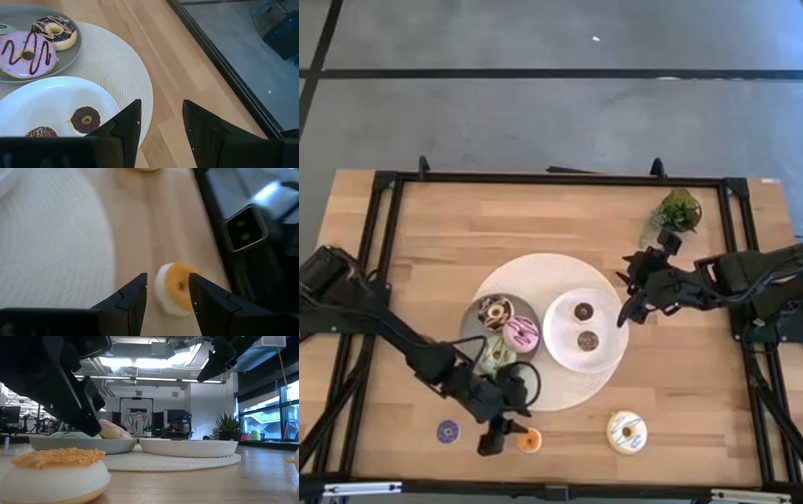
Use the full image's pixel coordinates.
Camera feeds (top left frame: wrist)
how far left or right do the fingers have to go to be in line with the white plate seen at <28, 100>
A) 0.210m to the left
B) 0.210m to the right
A) 0.210m to the left
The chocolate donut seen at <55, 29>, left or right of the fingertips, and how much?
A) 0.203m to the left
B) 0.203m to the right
A) 0.203m to the left
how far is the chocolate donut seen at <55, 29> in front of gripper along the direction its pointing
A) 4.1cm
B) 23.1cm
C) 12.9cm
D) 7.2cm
B) 23.1cm
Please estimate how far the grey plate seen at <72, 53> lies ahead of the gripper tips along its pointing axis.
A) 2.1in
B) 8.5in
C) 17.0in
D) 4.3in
B) 8.5in
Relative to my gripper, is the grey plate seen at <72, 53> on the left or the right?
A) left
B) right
A) left
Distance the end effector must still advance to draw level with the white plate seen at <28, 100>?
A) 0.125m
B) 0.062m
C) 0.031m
A) 0.125m
